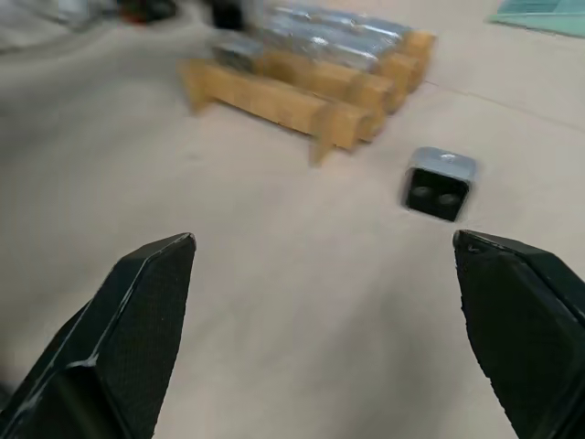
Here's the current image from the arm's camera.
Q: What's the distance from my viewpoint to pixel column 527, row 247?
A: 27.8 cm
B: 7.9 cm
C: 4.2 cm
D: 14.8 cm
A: B
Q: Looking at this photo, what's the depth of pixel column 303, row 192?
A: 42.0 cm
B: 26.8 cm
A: B
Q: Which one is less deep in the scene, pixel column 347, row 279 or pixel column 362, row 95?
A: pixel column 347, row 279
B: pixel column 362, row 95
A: A
